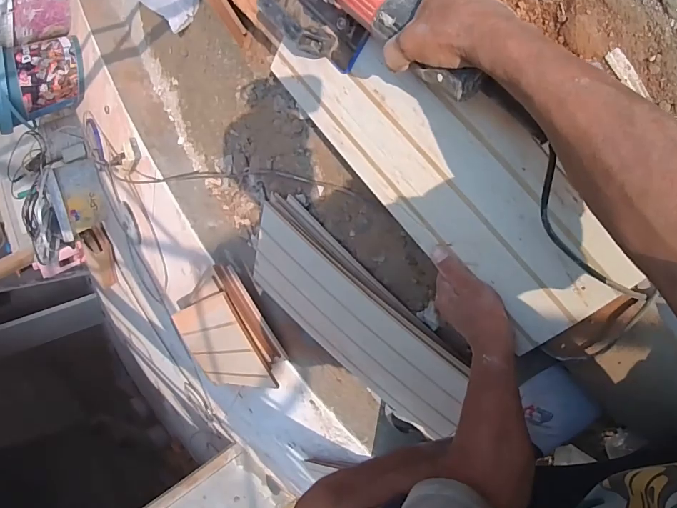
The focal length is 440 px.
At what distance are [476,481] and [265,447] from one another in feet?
4.002

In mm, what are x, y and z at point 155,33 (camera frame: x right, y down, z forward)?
(-570, -607, 1095)

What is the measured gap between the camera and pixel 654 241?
0.187 meters

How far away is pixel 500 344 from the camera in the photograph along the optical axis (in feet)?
1.404

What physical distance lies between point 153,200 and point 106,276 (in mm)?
1037

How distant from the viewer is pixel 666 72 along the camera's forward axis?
333mm

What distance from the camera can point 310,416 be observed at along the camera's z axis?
96.7 cm

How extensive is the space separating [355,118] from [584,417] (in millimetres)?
476

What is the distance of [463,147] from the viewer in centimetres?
41.6

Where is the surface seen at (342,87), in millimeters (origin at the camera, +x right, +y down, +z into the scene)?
(0, -196, 499)

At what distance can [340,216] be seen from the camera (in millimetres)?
749

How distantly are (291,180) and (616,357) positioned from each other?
62.4cm

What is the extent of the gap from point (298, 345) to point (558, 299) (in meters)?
0.637

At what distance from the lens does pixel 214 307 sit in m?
0.917

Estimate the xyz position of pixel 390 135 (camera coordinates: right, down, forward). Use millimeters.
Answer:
(56, -132, 475)

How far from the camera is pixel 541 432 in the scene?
470 mm

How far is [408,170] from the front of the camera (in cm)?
47.6
